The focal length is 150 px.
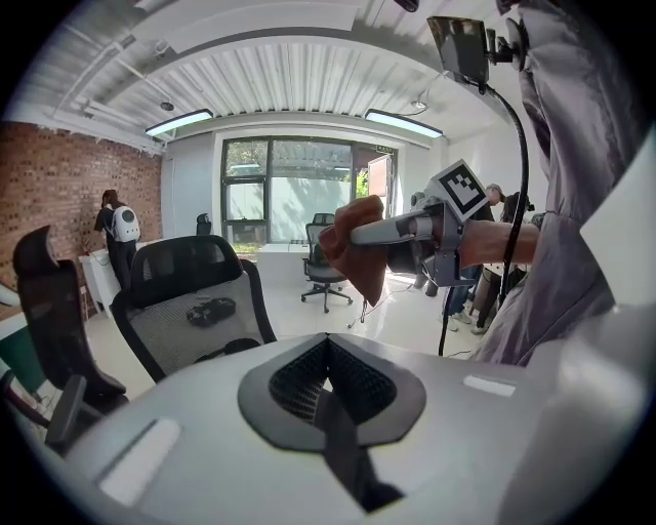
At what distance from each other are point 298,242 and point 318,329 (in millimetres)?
1750

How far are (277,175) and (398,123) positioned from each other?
2302 mm

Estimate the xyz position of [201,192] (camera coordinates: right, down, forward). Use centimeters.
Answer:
(-228.3, -123.1, 221.7)

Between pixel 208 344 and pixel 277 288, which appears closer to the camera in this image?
pixel 208 344

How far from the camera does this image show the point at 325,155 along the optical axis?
2567 millimetres

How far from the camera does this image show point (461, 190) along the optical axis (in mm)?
139

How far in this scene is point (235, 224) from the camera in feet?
8.968

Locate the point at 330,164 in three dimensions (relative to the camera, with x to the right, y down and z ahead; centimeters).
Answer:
(6.6, -179.3, 263.2)

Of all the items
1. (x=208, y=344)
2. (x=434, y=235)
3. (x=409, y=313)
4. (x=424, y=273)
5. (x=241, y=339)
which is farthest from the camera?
(x=409, y=313)

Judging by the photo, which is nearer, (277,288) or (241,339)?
(241,339)

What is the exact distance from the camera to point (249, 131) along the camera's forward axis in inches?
81.39

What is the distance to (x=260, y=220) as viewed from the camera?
2771mm

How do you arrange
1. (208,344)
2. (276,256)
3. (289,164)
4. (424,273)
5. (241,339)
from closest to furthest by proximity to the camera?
(424,273) < (208,344) < (241,339) < (276,256) < (289,164)

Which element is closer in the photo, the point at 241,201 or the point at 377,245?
the point at 377,245

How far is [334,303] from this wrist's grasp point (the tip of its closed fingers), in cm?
195.4

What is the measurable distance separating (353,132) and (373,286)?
298.2 cm

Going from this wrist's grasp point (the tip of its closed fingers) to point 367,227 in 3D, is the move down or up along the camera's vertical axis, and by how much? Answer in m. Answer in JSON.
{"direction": "up", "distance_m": 0.095}

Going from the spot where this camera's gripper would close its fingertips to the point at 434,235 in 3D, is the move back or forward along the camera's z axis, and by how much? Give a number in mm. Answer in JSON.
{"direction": "forward", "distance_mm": 54}

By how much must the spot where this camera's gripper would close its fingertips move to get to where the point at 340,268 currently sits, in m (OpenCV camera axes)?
(0.011, -0.042, 0.100)

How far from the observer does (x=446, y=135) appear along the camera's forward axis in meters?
1.947

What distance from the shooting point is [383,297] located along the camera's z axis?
7.098ft

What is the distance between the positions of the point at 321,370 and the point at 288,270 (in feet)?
7.290

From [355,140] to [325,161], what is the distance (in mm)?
708

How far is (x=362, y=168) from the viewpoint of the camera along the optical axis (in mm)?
2737

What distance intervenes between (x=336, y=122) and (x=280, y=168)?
127.4 cm

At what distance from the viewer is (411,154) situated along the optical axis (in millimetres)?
2389

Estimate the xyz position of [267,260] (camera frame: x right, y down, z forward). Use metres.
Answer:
(-0.891, 0.017, 2.205)
